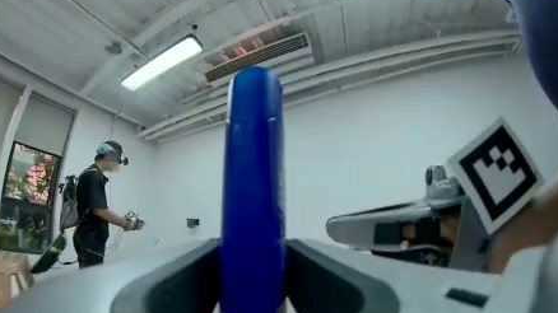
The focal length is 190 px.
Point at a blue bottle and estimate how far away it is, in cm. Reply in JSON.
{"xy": [251, 239], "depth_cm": 7.3}
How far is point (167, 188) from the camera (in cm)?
309.3
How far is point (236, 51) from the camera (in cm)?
213.9
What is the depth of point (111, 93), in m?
2.556
